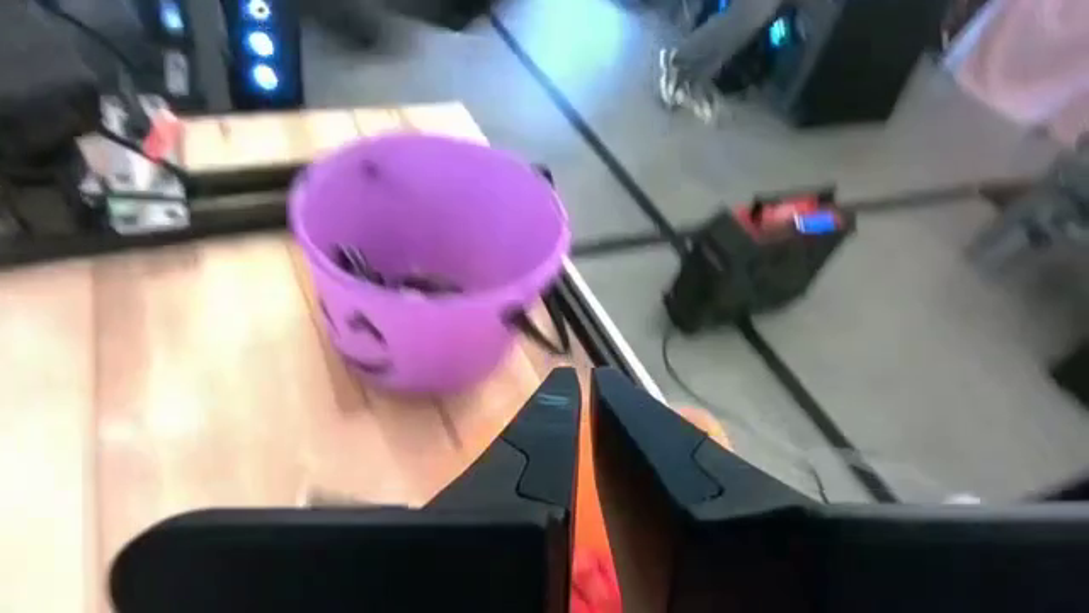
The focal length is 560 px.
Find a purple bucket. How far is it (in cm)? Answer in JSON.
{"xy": [436, 203], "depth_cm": 46.4}
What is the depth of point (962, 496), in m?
1.55
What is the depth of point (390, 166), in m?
0.42
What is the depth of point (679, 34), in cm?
352.2
